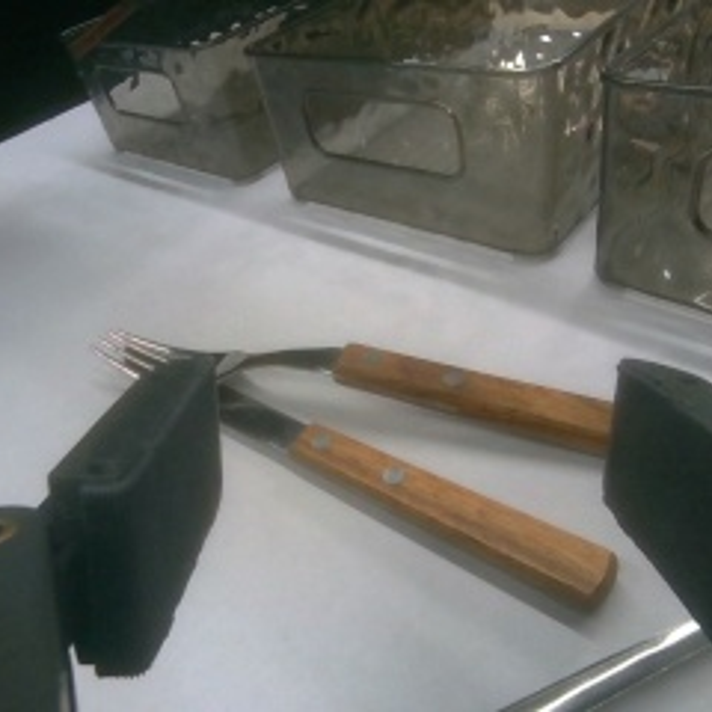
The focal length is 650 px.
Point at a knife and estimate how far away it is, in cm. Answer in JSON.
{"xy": [547, 556], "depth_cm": 15.5}
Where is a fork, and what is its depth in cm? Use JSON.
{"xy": [559, 416], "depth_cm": 18.3}
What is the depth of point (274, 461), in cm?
21.0
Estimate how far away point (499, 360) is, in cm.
22.4
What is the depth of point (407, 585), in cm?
16.9
